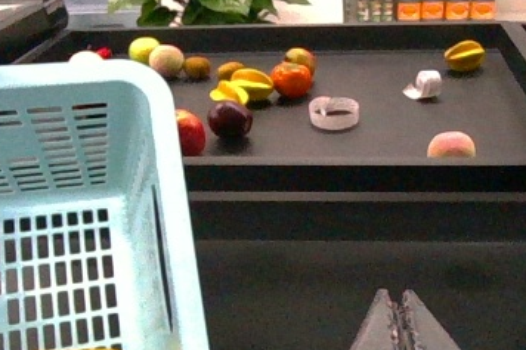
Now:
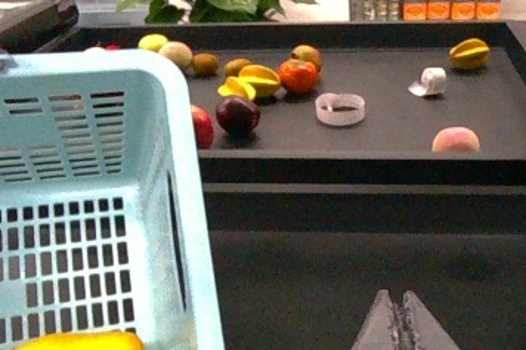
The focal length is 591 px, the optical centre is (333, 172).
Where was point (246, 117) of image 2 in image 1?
[238, 122]
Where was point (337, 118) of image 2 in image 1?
[331, 123]
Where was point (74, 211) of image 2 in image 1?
[57, 224]
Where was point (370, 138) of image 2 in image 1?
[364, 143]
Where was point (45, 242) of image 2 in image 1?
[26, 257]
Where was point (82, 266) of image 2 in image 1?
[65, 281]
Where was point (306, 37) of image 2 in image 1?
[299, 39]
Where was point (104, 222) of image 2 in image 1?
[88, 234]
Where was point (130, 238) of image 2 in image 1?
[116, 251]
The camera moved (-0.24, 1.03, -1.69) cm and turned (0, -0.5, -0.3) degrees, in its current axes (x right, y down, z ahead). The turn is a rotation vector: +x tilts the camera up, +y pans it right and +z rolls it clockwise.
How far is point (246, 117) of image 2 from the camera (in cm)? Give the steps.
Match in image 1: (238, 122)
Lens distortion: small
With the camera's turn undone = (238, 122) rotated by (0, 0.5, 0.3) degrees = (244, 122)
Disparity in y = 122 - 117 = 5 px, too small to triangulate
Depth: about 111.1 cm
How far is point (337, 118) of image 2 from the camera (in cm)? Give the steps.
Match in image 1: (331, 123)
Lens distortion: small
With the camera's turn undone = (331, 123) rotated by (0, 0.5, 0.3) degrees = (336, 123)
Disparity in y = 123 - 118 = 5 px, too small to triangulate
Depth: about 116.6 cm
